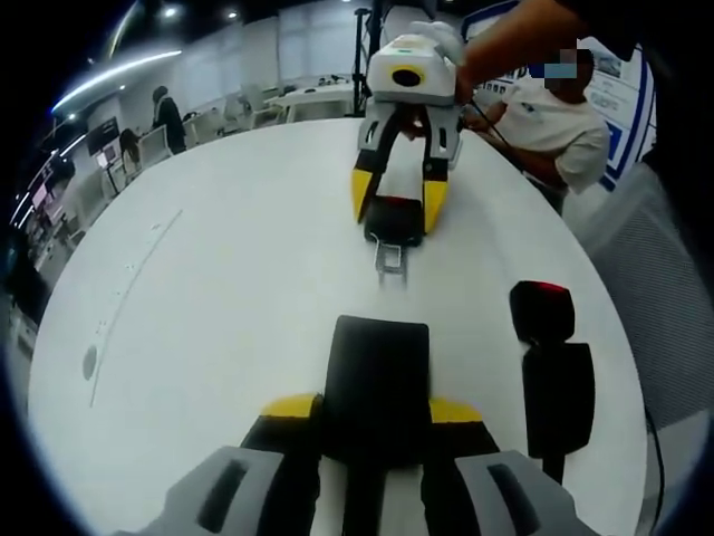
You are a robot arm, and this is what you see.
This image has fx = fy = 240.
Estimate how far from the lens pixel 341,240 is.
20.7 centimetres.
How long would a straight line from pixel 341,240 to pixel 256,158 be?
approx 30.7 centimetres
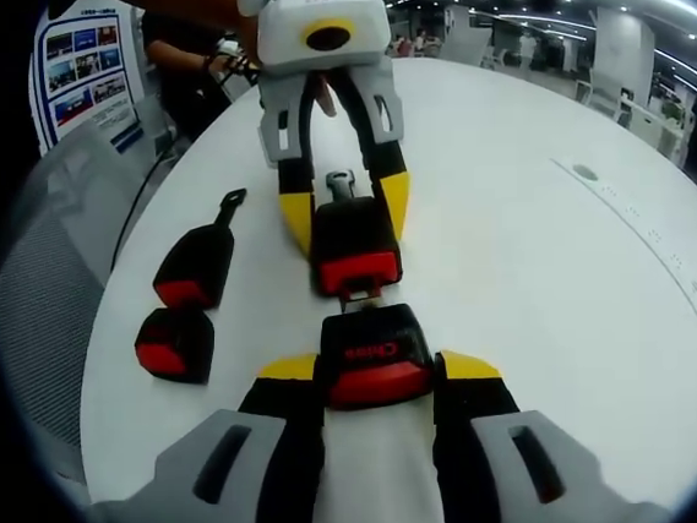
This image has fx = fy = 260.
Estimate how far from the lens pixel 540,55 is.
272.7 centimetres.
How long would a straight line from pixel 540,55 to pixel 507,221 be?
approx 586.9 centimetres
